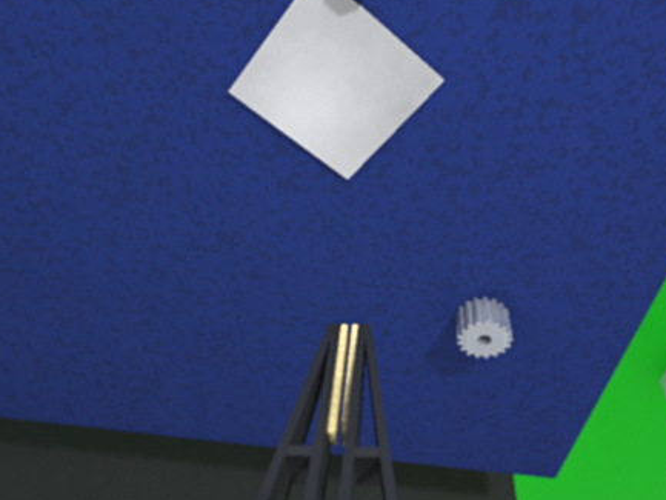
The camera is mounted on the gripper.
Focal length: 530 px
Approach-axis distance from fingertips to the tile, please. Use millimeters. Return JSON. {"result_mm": 191}
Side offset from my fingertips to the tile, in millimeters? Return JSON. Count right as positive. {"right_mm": -26}
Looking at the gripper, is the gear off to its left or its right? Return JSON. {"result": "right"}
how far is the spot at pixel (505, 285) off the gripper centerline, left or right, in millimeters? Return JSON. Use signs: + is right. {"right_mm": 79}
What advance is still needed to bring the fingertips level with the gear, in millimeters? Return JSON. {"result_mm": 164}
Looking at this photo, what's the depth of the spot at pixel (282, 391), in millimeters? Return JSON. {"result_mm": 429}
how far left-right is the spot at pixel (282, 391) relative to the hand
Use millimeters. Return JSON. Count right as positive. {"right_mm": -86}
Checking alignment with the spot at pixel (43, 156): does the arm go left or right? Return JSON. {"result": "left"}
